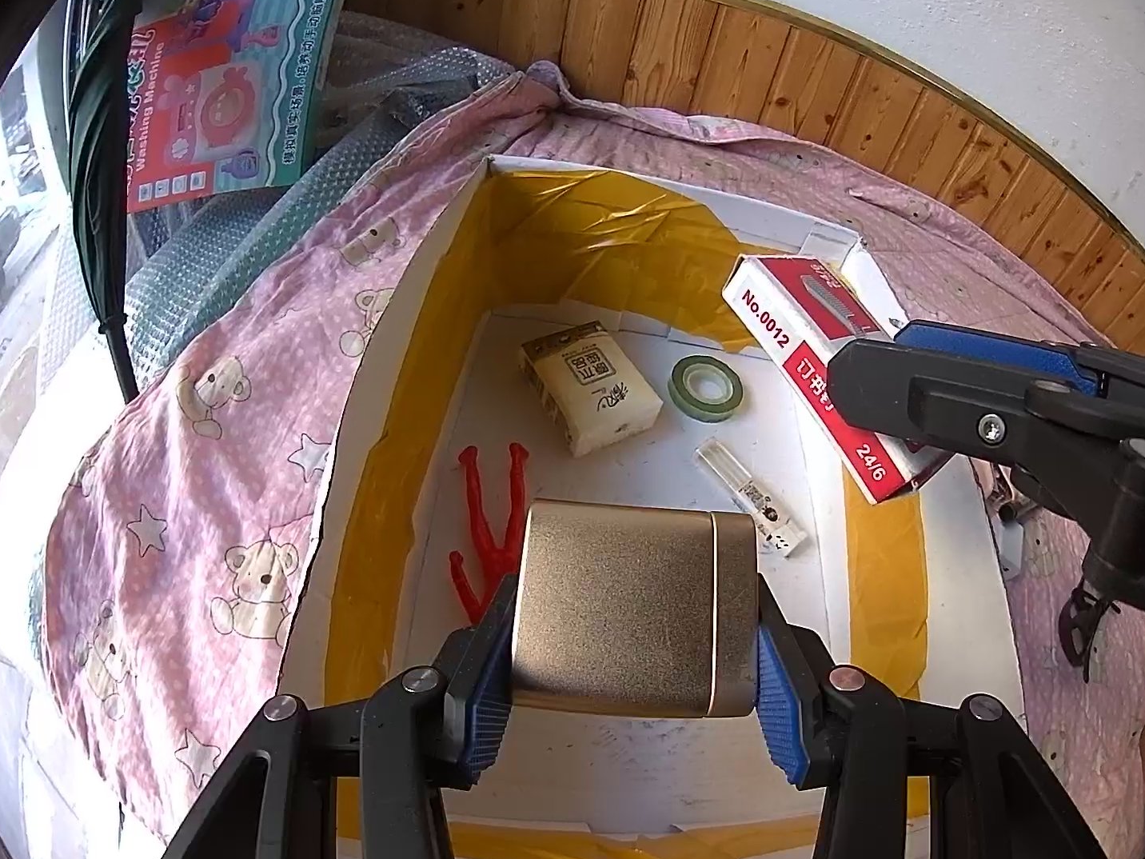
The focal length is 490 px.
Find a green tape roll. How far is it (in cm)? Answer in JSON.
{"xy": [705, 389], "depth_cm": 31.3}
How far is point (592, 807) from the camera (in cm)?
18.1
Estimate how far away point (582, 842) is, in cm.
14.2
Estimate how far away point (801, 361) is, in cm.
11.2
